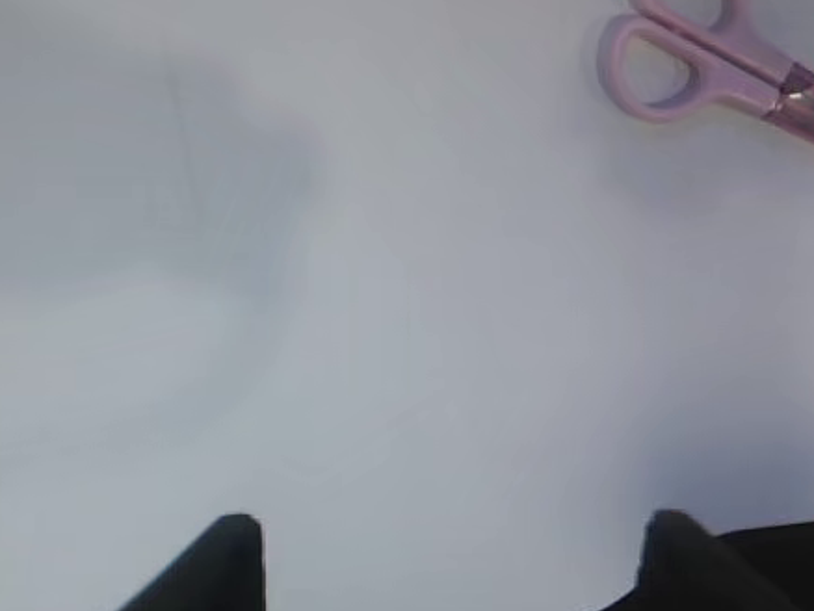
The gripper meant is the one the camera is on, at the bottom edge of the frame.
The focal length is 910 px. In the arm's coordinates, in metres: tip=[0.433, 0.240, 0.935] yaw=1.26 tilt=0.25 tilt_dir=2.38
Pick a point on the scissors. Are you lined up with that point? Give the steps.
Scissors: at (736, 69)
Going straight down, the gripper lands at: (385, 370)
Gap right in the picture ≈ 0.108 m
Gap up in the picture ≈ 0.092 m
Picture right, in the arm's axes = (cos(yaw), sin(yaw)) = (cos(1.26), sin(1.26)) = (0.306, 0.952)
Picture up, in the arm's axes = (-sin(yaw), cos(yaw)) = (-0.952, 0.306)
Move = gap right × picture right + gap up × picture up = 0.108 × (0.306, 0.952) + 0.092 × (-0.952, 0.306) = (-0.055, 0.131) m
Goal = tip + move = (0.433, 0.240) + (-0.055, 0.131) = (0.378, 0.371) m
Distance to move = √((-0.055)² + 0.131²) = 0.142 m
Lined up (within 0.02 m)? 0.142 ≥ 0.02, so no
